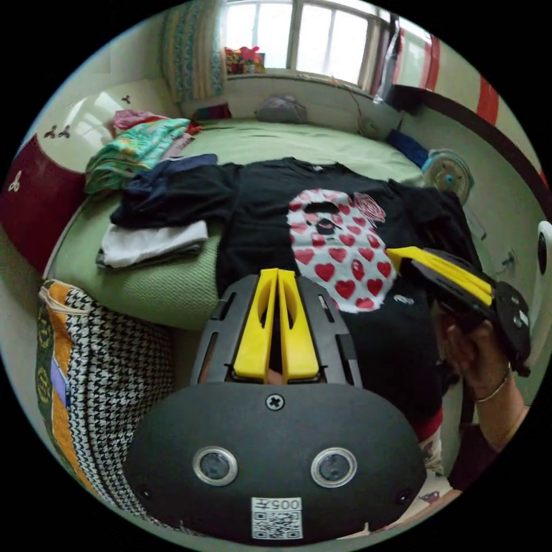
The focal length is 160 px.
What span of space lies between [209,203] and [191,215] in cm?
4.6

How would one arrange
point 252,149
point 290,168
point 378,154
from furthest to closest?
point 378,154 > point 252,149 > point 290,168

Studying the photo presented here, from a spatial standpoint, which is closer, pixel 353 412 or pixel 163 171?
pixel 353 412

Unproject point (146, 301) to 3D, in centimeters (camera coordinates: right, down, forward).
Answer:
(-25.4, 4.2, 24.6)

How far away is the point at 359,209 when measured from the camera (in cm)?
36.4

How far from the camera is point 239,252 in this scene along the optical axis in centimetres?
28.3

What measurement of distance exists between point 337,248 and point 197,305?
0.912 ft

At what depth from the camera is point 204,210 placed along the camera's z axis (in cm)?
29.5

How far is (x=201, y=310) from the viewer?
0.262 metres

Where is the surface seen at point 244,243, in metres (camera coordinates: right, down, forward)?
(-0.064, -0.067, 0.292)

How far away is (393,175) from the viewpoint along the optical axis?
0.513 m

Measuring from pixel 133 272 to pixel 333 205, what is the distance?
18.38 inches

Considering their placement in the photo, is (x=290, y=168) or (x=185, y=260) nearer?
(x=185, y=260)

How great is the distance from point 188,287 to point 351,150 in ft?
3.128

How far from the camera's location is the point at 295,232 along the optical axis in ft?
1.015

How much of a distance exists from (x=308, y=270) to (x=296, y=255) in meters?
0.036

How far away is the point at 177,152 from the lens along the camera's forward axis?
0.518 metres

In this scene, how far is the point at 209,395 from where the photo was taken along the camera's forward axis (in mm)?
47

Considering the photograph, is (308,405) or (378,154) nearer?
(308,405)

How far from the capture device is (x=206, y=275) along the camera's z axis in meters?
0.265

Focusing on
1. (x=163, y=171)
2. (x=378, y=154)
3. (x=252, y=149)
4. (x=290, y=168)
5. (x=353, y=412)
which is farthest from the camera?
(x=378, y=154)

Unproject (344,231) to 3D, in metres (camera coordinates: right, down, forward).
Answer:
(0.140, -0.102, 0.318)

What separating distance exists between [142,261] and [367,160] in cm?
90.3
